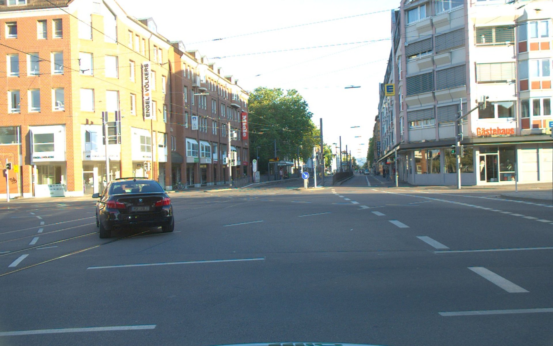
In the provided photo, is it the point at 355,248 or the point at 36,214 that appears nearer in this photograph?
the point at 355,248

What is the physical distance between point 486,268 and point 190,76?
60.8 meters

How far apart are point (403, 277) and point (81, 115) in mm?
42891

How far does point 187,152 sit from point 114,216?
51824 mm

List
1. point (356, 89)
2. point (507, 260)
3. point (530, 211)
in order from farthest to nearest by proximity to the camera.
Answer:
point (356, 89)
point (530, 211)
point (507, 260)

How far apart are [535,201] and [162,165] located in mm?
51211

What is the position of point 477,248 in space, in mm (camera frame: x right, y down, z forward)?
(3711, 1404, 8784)

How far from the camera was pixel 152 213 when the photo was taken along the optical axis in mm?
11330

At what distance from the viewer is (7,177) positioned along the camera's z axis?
1734 inches

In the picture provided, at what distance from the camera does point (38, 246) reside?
37.5 ft

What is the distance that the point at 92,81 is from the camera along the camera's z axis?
44.6 metres

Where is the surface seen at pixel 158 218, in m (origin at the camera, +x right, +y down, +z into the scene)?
(-2.95, 1.10, 11.22)

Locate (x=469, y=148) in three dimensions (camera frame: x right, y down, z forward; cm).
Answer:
(1805, -199, 4454)

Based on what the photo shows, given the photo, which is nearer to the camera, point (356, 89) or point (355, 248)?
point (355, 248)

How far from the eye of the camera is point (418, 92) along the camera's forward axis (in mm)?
47403

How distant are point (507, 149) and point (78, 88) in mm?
41308

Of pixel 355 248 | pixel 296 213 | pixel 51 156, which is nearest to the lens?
pixel 355 248

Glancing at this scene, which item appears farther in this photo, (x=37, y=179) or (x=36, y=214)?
(x=37, y=179)

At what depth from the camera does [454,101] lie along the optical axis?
1568 inches

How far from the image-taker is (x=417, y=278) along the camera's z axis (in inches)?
267

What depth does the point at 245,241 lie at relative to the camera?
1083cm

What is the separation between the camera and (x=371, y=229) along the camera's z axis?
1177 cm

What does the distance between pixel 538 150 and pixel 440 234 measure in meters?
33.1
